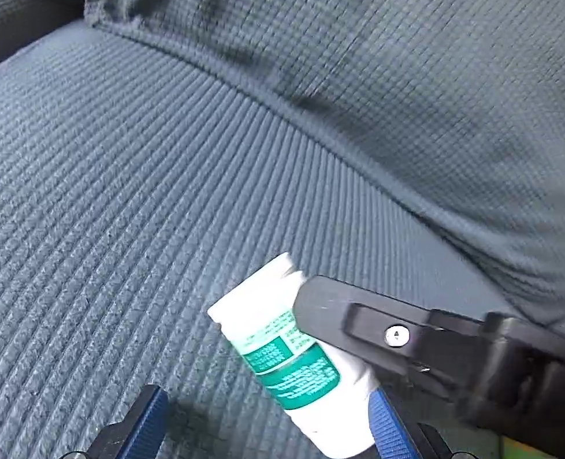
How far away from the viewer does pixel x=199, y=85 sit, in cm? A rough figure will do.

roughly 22 cm

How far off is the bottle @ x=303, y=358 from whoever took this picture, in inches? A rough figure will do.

roughly 5 in

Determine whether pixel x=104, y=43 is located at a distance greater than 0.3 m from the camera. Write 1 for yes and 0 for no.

0

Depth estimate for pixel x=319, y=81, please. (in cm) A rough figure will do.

roughly 22 cm

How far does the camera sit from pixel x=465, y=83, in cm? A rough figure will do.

roughly 20 cm

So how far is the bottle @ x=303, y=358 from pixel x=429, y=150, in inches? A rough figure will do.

roughly 7 in

